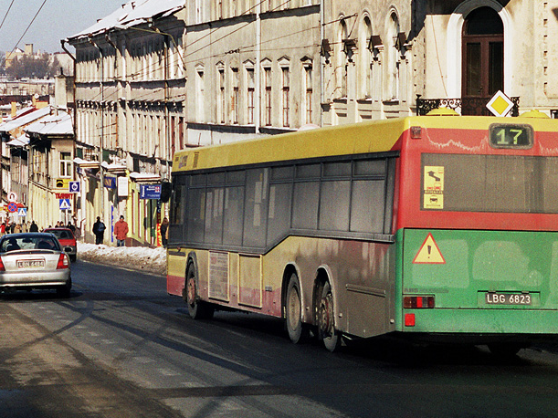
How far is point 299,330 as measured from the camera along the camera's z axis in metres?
18.7

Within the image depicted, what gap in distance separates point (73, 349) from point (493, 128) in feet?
21.4

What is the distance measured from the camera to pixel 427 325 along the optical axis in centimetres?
1486

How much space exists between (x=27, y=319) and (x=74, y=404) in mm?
11512

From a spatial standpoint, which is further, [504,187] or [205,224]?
[205,224]

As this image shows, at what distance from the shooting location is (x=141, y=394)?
42.6 feet

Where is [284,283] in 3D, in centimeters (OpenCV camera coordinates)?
(8, 107, 1919)

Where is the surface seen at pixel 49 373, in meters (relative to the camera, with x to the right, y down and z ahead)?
(-2.58, 1.86, 15.02)

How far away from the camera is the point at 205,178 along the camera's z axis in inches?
923

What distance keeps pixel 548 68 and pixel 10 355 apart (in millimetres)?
19686

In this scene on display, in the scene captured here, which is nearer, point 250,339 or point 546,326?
point 546,326

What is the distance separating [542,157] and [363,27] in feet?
84.2

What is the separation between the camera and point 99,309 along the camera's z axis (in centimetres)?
2577

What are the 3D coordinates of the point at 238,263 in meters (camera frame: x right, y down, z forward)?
(-0.64, 0.87, 21.34)

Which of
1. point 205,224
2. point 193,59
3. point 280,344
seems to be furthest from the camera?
point 193,59

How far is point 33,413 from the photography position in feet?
39.0

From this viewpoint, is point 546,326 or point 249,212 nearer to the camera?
point 546,326

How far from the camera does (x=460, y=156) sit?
15.0 m

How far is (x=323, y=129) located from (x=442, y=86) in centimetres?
1784

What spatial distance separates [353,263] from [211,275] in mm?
6867

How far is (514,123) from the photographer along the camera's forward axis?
15.0 m

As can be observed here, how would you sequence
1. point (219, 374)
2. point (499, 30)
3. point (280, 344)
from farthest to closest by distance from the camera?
point (499, 30) > point (280, 344) > point (219, 374)

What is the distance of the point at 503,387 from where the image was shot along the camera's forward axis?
44.7ft
